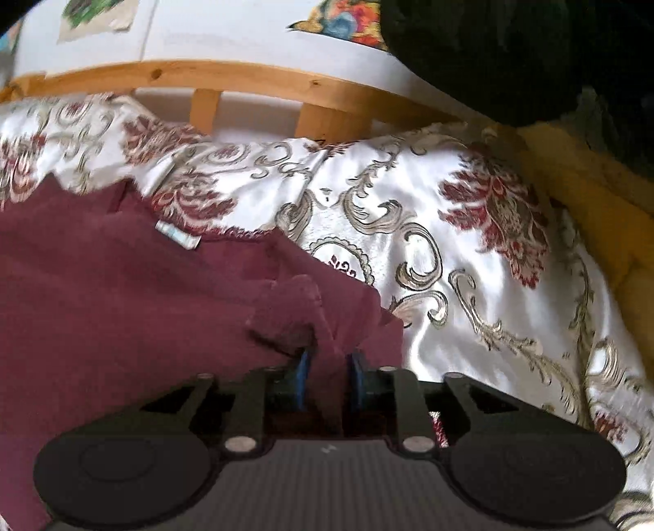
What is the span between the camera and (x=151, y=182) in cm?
27.8

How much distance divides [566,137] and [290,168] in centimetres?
40.9

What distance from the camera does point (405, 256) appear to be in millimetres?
247

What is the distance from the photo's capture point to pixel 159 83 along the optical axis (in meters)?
0.37

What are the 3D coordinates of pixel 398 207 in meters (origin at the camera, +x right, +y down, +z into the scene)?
(0.067, -0.075, 0.285)

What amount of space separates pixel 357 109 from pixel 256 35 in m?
0.24

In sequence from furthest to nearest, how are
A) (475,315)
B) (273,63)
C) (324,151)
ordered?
(273,63), (324,151), (475,315)

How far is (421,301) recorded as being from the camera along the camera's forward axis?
211mm

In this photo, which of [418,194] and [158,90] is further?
[158,90]

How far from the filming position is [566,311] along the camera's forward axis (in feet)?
0.74

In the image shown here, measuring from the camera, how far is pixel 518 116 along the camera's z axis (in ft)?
0.75

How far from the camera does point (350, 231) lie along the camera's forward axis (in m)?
0.28

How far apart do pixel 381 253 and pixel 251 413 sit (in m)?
0.21

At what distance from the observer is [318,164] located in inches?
13.70

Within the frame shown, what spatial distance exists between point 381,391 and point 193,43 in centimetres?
62.4

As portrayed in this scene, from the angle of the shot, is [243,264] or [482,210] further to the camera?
[482,210]

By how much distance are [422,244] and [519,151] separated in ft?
0.82

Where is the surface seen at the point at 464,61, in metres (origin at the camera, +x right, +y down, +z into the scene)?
(0.123, -0.203, 0.199)

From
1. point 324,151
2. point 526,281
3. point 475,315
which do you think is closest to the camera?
point 475,315

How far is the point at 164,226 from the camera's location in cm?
23.5

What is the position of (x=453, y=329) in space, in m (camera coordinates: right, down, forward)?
(0.085, 0.031, 0.195)

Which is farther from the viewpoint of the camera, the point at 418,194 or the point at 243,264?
the point at 418,194

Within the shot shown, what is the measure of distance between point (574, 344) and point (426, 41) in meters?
0.30
